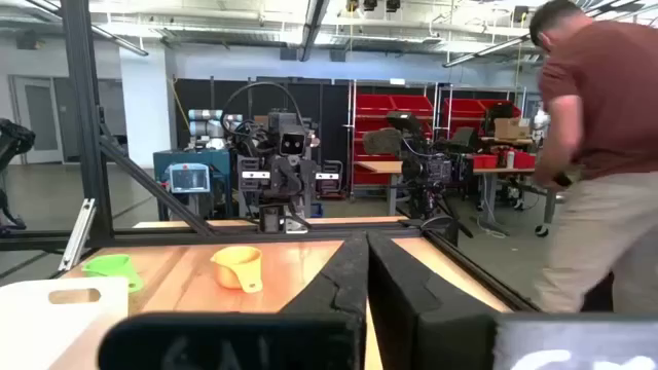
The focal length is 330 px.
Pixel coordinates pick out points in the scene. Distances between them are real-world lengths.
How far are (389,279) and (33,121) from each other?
5.93 meters

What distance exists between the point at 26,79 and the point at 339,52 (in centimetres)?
417.4

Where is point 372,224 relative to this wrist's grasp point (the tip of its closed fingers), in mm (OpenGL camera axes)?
(98, -76, -740)

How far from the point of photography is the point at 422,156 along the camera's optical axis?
1.46 metres

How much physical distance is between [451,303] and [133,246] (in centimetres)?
80.6

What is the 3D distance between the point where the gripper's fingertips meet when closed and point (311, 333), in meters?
0.07

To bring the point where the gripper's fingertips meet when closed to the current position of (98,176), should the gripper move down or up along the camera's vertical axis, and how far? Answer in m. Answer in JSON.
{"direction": "up", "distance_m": 0.041}

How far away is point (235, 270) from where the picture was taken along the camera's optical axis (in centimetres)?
52.8

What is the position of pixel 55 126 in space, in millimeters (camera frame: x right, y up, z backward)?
(-3701, 814, -4432)

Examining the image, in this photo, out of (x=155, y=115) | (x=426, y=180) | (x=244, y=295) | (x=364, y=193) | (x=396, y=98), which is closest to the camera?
(x=244, y=295)

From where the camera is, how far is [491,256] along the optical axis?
2.55m

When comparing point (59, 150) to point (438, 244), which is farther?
point (59, 150)

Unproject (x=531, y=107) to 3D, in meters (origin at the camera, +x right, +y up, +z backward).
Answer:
(2.724, 1.085, -4.481)

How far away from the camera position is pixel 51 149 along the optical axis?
14.633 feet

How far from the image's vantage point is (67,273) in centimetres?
59.2

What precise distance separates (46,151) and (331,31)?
4146 millimetres

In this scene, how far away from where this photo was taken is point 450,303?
0.06 meters

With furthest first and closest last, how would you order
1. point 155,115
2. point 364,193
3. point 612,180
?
point 155,115
point 364,193
point 612,180

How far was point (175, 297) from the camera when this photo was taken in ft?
1.70

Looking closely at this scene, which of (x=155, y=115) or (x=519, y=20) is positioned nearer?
(x=519, y=20)

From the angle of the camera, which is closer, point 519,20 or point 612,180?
point 612,180

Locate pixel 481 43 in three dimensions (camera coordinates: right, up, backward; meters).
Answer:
(2.024, 1.920, -4.416)

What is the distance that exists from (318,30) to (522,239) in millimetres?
3257

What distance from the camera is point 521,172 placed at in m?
2.71

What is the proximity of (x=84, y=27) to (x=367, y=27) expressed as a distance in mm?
4124

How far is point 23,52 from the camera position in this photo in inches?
165.42

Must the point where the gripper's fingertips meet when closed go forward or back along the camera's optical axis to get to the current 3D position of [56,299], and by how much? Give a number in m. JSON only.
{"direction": "forward", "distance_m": 0.285}
